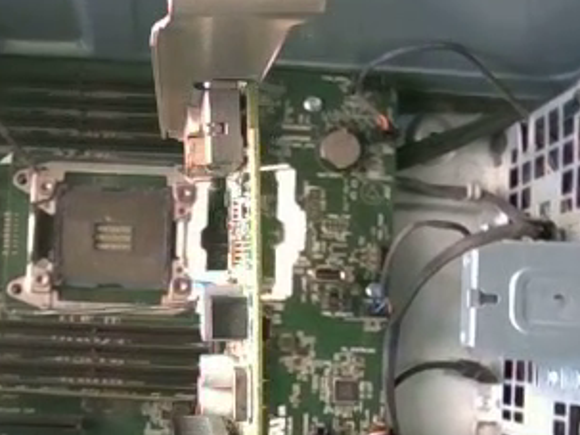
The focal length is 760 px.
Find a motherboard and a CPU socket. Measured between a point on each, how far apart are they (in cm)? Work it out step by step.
Motherboard: at (25, 263), depth ≈ 38.2 cm
CPU socket: at (115, 228), depth ≈ 38.2 cm
Difference across the image ≈ 4.9 cm
Depth difference = 38.2 - 38.2 = 0.0 cm
Total distance = √(difference across the image² + depth difference²) = √(4.9² + 0.0²) = 4.9 cm
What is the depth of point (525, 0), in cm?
29.8
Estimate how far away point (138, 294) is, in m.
0.381
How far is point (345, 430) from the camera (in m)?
0.384
